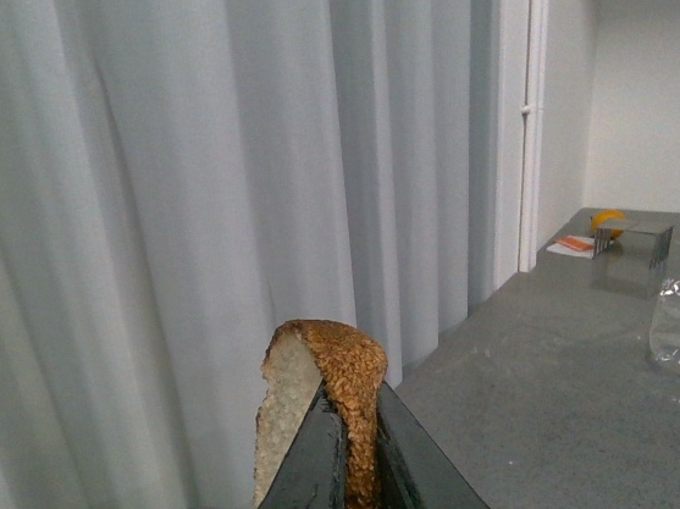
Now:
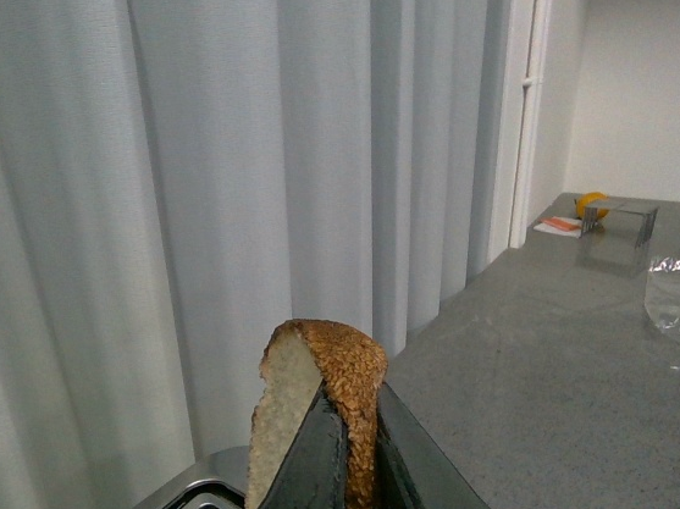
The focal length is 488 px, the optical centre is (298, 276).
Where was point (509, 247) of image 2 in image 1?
[518, 271]
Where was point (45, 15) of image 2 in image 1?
[25, 129]
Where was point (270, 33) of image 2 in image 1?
[233, 116]
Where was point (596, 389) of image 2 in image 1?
[586, 427]
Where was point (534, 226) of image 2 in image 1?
[546, 247]
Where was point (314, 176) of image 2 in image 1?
[293, 231]
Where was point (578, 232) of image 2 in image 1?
[591, 253]
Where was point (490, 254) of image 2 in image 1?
[496, 280]
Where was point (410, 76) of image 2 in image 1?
[387, 127]
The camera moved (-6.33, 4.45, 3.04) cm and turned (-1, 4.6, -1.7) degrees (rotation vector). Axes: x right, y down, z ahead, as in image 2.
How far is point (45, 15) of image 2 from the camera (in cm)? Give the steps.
Match in image 1: (25, 129)
Lens distortion: small
With the camera's turn undone = (25, 129) rotated by (1, -4.6, 1.7) degrees = (-26, 103)
Parallax in y = 103 − 15 = 88 px
Pixels from centre = 103 − 276 = -173 px
Depth = (focal length × move down − pixels from centre × move ahead) / parallax = (488 × 4.45 − (-173) × 3.04) / 88 = (2171.6 − (-525.92)) / 88 = 2697.52 / 88 = 30.7 cm
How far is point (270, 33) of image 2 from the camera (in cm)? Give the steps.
Match in image 1: (233, 116)
Lens distortion: small
With the camera's turn undone = (233, 116) rotated by (1, -4.6, 1.7) degrees = (197, 102)
Parallax in x = 197 − 270 = -73 px
Pixels from centre = 197 − 298 = -101 px
Depth = (focal length × move right − pixels from centre × move ahead) / parallax = (488 × (-6.33) − (-101) × 3.04) / (-73) = (-3089.04 − (-307.04)) / (-73) = -2782 / (-73) = 38.1 cm
